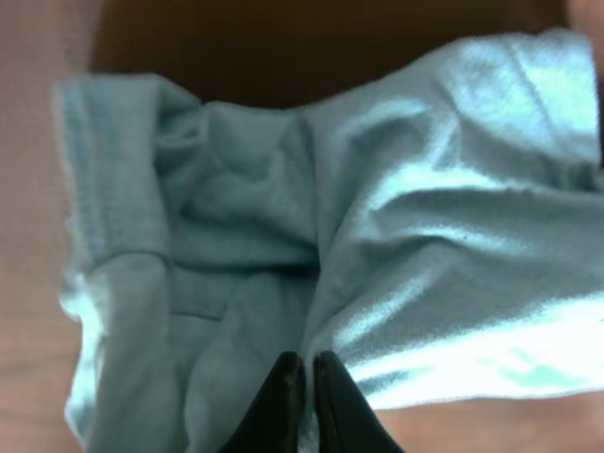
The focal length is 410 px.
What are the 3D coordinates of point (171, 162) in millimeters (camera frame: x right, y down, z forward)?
(-48, -24, 153)

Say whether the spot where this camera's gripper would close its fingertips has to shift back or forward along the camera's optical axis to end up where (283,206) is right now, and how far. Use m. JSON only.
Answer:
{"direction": "forward", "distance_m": 0.062}

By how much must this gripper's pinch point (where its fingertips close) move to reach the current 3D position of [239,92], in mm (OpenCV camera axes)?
(-24, -84, 57)

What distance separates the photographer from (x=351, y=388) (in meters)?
0.074

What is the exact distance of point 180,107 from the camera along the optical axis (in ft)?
0.486

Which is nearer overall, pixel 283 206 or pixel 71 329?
pixel 283 206

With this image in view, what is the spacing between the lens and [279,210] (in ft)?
0.519

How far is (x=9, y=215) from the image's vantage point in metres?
0.168

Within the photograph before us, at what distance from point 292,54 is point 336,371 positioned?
0.113 meters

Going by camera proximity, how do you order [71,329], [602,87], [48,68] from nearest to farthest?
[48,68], [602,87], [71,329]

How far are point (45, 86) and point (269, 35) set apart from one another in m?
0.080

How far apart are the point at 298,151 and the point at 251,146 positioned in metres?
0.018

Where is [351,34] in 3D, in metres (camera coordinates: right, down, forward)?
(0.018, -0.069, 0.146)

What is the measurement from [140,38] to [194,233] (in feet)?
0.234

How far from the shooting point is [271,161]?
15.7 centimetres

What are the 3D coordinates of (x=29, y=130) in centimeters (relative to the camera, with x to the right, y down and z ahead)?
(-10.0, -3.5, 15.1)

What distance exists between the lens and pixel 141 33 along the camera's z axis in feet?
0.452

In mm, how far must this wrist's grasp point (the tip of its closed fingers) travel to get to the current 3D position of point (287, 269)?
74

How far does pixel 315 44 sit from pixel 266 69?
0.065ft

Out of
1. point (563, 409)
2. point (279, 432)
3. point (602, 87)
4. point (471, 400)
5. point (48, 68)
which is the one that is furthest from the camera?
point (563, 409)

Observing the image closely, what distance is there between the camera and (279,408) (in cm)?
6.7

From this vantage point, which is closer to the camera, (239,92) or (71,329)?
(239,92)

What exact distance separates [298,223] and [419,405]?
20.0 centimetres

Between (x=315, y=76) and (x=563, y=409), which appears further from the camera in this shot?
(x=563, y=409)

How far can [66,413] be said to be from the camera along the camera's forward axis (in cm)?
22.9

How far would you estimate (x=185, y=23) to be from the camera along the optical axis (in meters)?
0.138

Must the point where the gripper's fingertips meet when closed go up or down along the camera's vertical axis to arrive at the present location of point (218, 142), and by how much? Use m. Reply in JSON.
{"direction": "up", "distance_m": 0.065}
